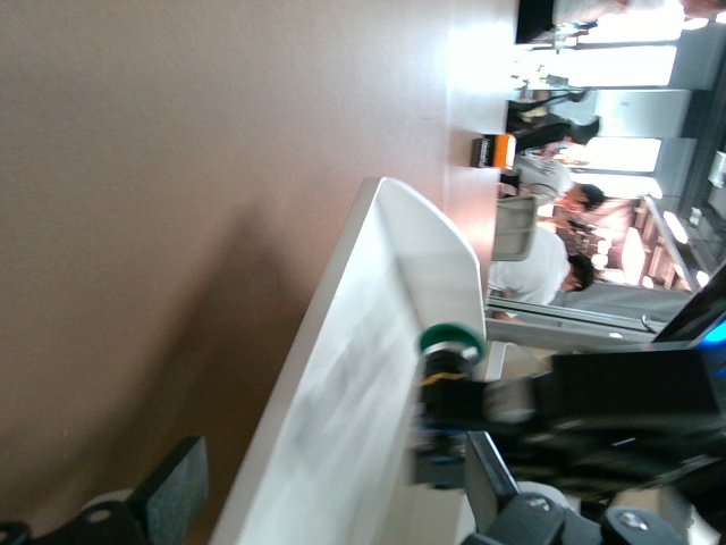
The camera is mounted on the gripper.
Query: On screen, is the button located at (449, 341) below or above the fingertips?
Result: The button located at (449, 341) appears above the fingertips in the picture.
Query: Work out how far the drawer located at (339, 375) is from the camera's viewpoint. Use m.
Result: The depth is 0.259 m.
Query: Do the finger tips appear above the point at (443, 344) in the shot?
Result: No.
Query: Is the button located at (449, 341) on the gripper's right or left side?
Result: Right, as far as I can tell.
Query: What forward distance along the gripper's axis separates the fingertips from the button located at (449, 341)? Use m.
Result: Looks like 0.112 m.
